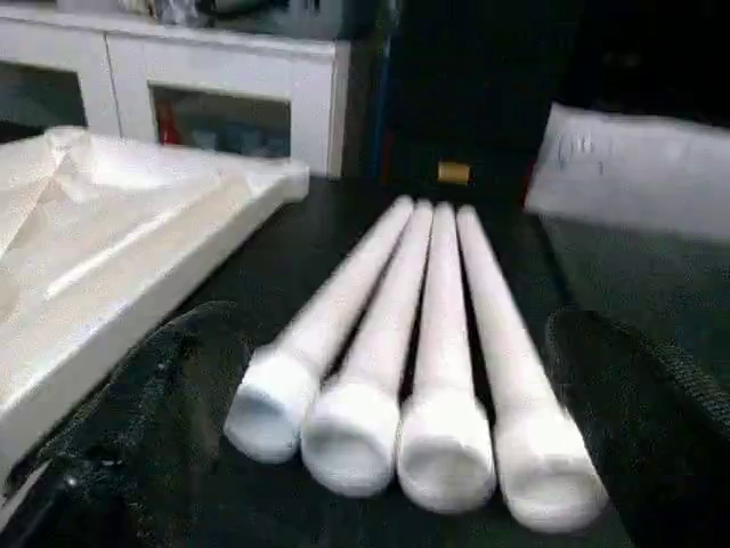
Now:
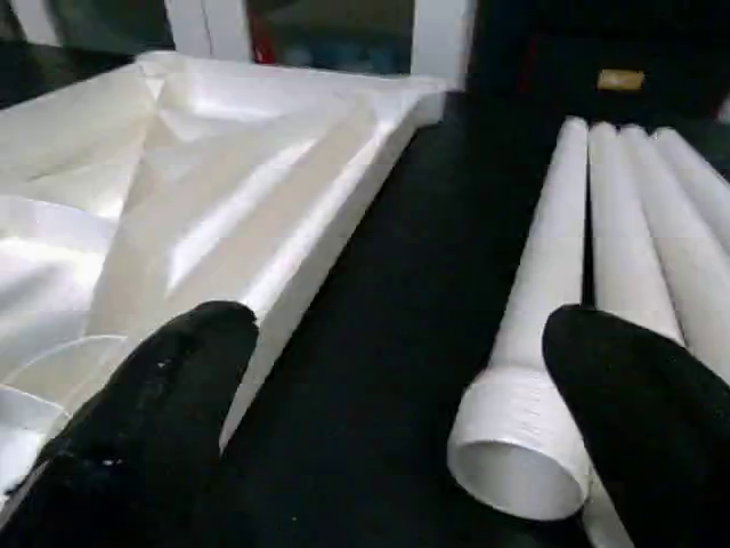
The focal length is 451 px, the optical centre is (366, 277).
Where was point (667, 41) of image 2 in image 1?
[483, 147]
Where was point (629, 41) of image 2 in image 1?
[457, 145]
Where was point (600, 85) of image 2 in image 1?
[441, 175]
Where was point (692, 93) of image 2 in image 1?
[506, 185]
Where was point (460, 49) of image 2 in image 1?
[329, 142]
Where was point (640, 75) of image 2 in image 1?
[468, 170]
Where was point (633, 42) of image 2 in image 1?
[460, 146]
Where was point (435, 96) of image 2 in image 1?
[301, 177]
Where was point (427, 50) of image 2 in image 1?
[303, 141]
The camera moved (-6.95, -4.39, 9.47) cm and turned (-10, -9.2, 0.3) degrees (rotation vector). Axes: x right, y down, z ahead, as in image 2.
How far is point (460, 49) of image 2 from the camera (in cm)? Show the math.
Same point in image 1: (329, 142)
Lens distortion: small
With the camera's turn undone = (329, 142) rotated by (10, 9.2, -0.3) degrees = (401, 50)
Parallax in x = 401 - 460 = -59 px
Pixels from centre = 401 - 366 = 35 px
Depth = (focal length × move right - pixels from centre × move ahead) / parallax = (451 × (-6.95) - 35 × 9.47) / (-59) = (-3134.45 - 331.45) / (-59) = -3465.9 / (-59) = 58.7 cm
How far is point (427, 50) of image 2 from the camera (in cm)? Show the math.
Same point in image 1: (303, 141)
Lens distortion: small
With the camera's turn undone = (303, 141) rotated by (10, 9.2, -0.3) degrees = (373, 51)
Parallax in x = 373 - 427 = -54 px
Pixels from centre = 373 - 366 = 7 px
Depth = (focal length × move right - pixels from centre × move ahead) / parallax = (451 × (-6.95) - 7 × 9.47) / (-54) = (-3134.45 - 66.29) / (-54) = -3200.74 / (-54) = 59.3 cm
